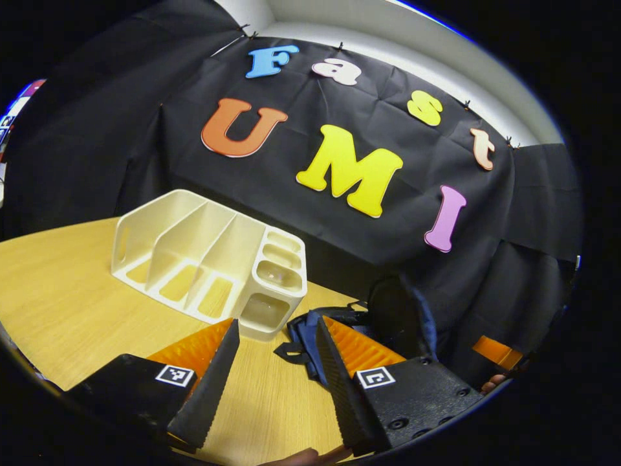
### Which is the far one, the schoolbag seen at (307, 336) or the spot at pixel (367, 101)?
Looks like the spot at pixel (367, 101).

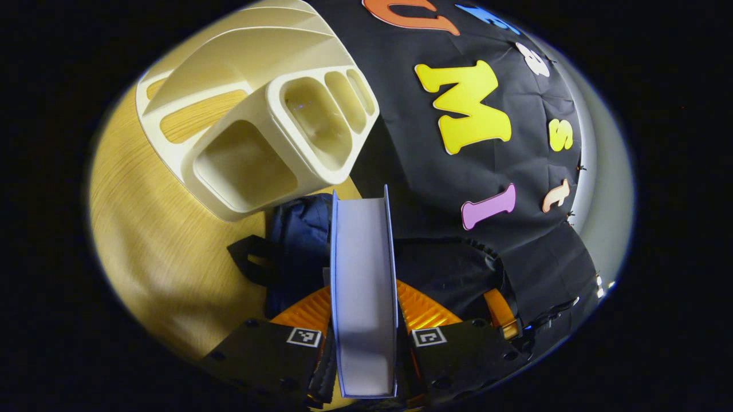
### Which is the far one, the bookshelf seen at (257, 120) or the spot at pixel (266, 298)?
Looks like the spot at pixel (266, 298).

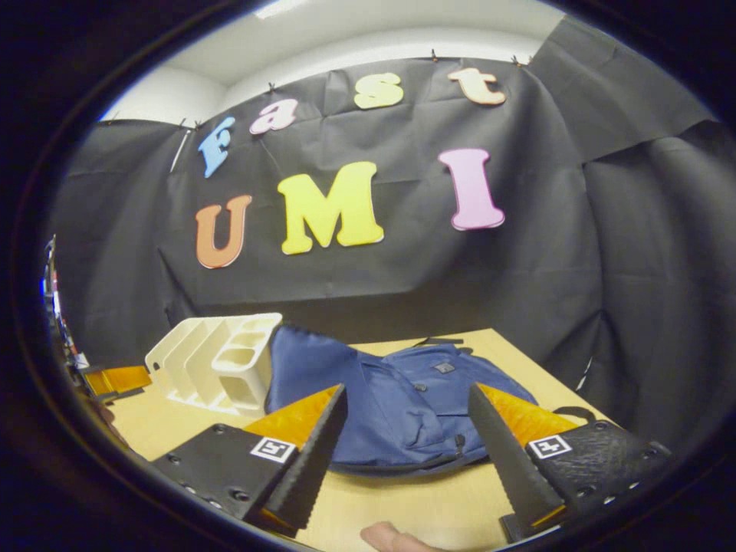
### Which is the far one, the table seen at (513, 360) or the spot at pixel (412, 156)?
Looks like the spot at pixel (412, 156).

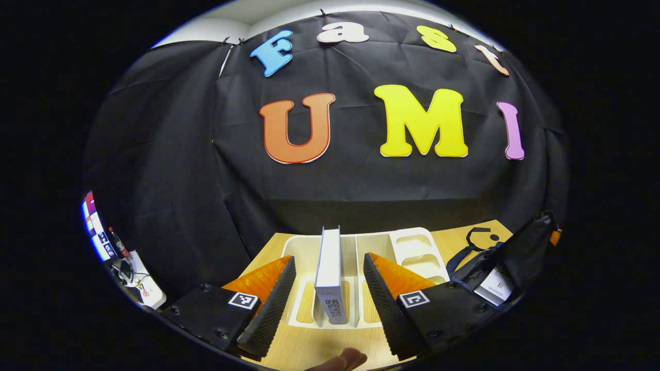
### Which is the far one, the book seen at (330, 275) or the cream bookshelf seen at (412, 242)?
Looks like the cream bookshelf.

